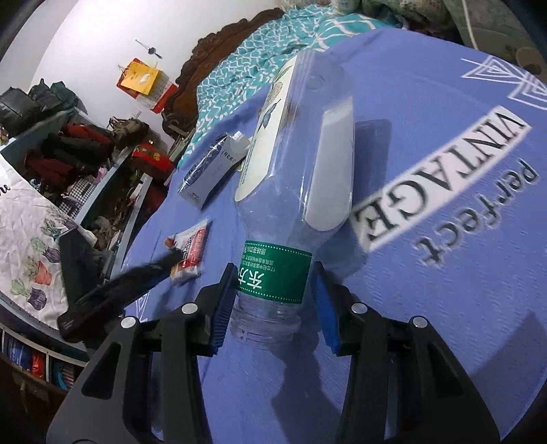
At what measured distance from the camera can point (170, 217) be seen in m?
0.440

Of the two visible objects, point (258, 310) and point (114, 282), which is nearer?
point (258, 310)

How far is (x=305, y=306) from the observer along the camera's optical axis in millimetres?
119

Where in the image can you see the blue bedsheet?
(444, 307)

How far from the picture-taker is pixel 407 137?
12.8 centimetres

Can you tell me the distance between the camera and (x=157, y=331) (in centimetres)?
6.4

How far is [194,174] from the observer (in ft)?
0.963

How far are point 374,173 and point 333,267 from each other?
73 millimetres

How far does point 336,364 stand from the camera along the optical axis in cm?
8.8

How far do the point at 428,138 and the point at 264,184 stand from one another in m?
0.125

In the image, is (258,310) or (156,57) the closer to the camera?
(258,310)

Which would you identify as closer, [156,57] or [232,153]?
[232,153]

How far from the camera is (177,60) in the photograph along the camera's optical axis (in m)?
1.520

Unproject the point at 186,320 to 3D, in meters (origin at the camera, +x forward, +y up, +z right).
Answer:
(0.067, -0.038, -0.032)

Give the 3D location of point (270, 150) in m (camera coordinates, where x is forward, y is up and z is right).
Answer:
(0.103, 0.035, -0.001)

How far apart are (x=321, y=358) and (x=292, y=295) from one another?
43 mm

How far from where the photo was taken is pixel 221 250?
0.718 ft

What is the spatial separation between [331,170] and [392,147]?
7.1 centimetres
